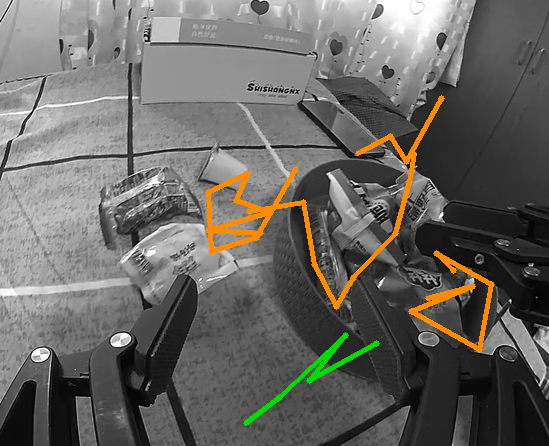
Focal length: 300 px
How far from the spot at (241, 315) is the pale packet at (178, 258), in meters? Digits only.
0.062
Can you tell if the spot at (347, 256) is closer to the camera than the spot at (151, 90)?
yes
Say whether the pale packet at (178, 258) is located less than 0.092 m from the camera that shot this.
no
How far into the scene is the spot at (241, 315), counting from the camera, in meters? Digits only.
0.208
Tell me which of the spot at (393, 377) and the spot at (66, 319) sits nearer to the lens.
spot at (393, 377)
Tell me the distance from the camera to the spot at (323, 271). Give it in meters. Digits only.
0.219
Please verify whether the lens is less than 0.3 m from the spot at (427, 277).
yes
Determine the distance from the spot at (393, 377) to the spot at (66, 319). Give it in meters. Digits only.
0.204
